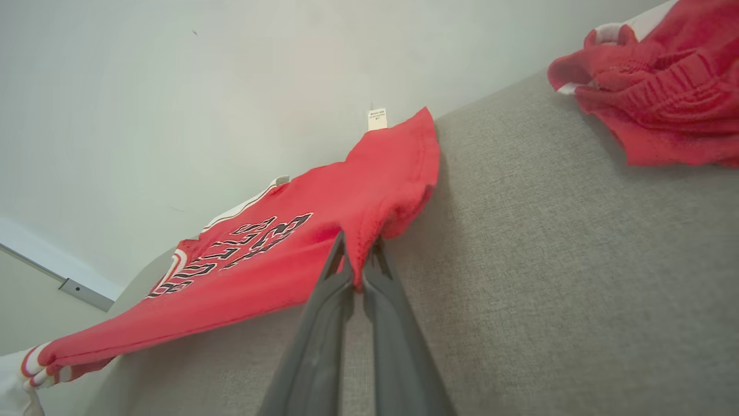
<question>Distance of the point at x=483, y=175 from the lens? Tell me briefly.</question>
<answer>Its depth is about 18.8cm.</answer>
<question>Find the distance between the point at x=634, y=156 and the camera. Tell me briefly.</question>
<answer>The point at x=634, y=156 sits about 12.7cm away.</answer>
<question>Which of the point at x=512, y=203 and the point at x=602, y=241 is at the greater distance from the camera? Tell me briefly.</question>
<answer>Probably the point at x=512, y=203.</answer>
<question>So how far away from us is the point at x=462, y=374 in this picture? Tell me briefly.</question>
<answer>12.0cm.</answer>
